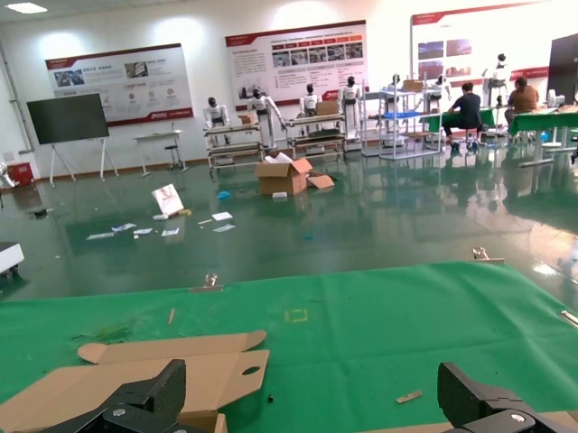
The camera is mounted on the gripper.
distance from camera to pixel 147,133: 680.3 cm
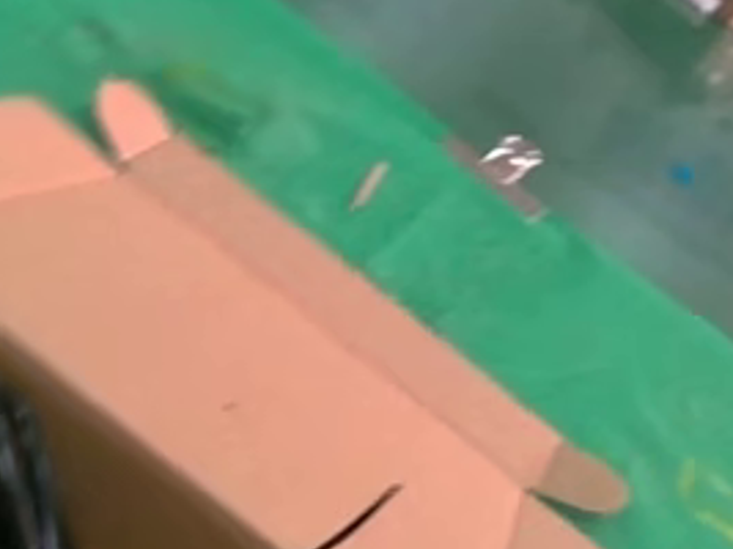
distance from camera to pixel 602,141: 308.0 cm
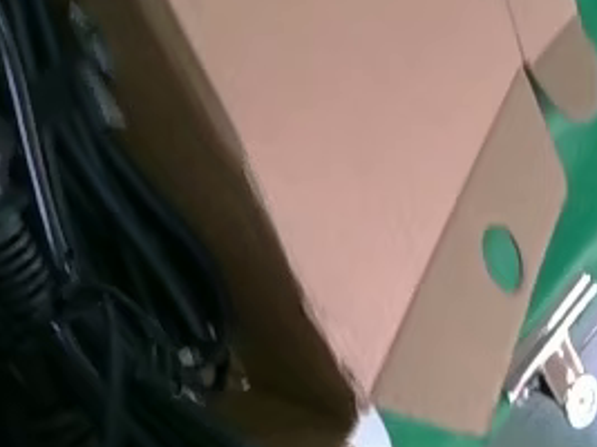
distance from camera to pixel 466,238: 29.4 cm
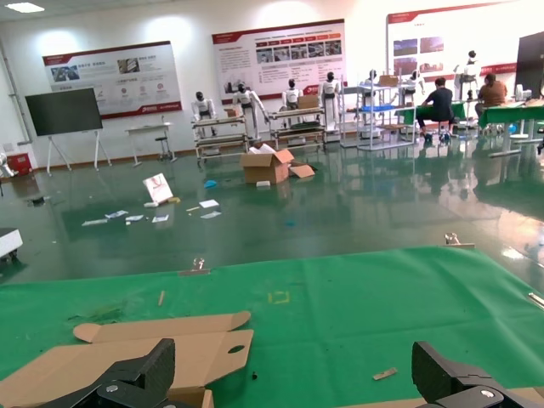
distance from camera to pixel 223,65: 655.3 cm
